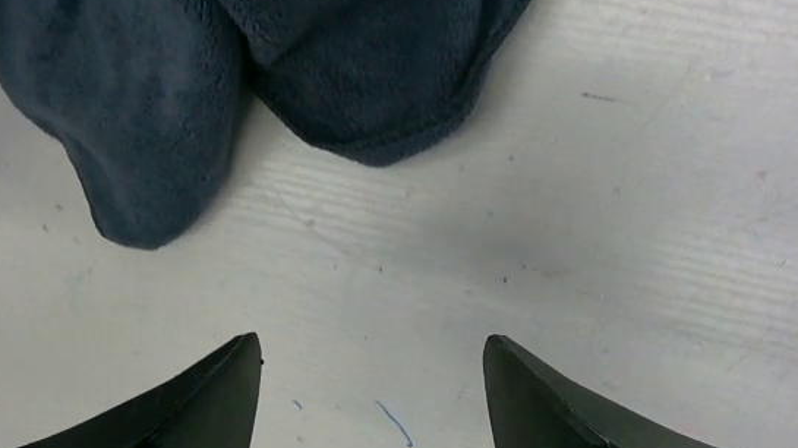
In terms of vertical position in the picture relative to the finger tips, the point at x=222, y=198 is further up.
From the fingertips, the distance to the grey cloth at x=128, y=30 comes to 5 inches.
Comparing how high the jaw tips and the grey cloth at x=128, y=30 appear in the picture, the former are lower.
